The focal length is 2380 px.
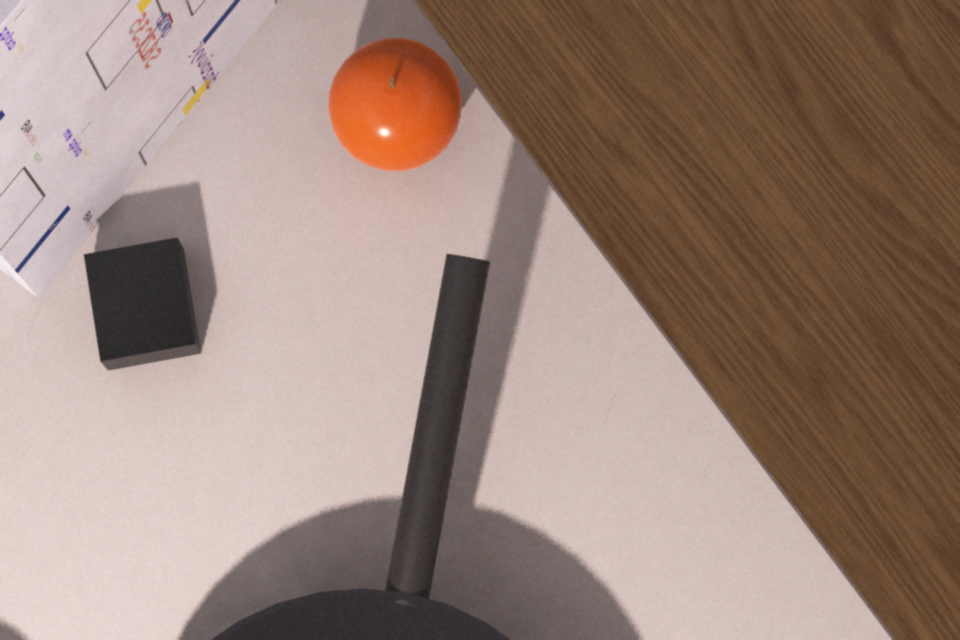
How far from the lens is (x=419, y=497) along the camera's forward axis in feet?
3.792

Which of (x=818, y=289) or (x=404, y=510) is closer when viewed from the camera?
(x=404, y=510)

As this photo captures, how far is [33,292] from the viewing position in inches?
47.99

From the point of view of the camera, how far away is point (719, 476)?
121.1cm

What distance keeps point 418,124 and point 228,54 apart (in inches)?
4.80

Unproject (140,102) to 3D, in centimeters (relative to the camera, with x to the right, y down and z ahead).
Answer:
(-16.7, -10.7, 117.1)

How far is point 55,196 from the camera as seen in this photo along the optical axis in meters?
1.151

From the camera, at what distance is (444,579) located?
1.201 m

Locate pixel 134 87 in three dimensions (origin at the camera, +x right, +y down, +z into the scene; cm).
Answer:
(-16.7, -11.2, 114.9)

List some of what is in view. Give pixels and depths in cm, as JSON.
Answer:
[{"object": "block", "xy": [142, 304], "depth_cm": 120.5}]

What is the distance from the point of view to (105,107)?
3.710 ft

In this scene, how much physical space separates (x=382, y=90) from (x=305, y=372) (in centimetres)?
15.2

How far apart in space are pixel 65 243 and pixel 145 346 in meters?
0.068

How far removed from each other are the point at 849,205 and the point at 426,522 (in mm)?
985

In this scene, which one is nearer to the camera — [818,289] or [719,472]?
[719,472]

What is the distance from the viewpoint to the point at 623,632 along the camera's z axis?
3.920ft

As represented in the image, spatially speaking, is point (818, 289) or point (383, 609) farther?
point (818, 289)

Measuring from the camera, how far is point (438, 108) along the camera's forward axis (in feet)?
3.920
